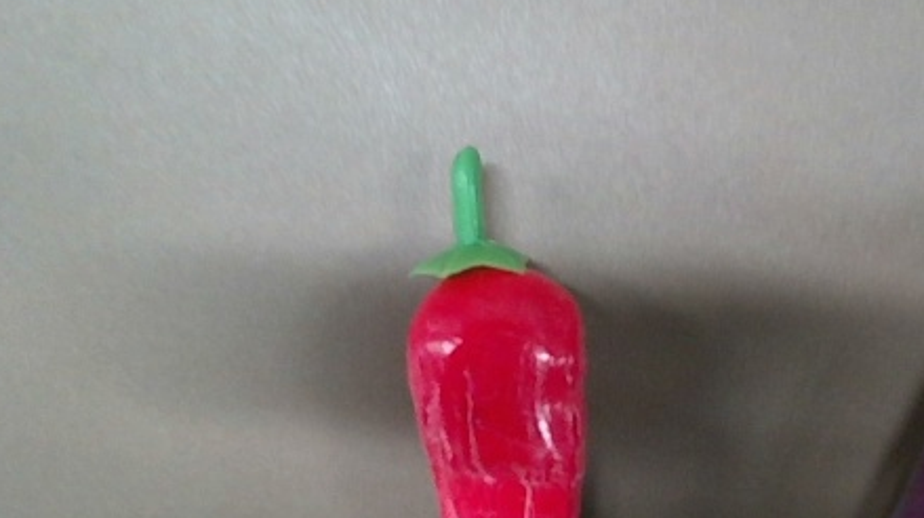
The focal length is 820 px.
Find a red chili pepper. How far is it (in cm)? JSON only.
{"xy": [499, 337], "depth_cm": 12.9}
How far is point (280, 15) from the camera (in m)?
0.147
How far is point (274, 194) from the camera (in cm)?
15.1
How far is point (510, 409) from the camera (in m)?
0.130
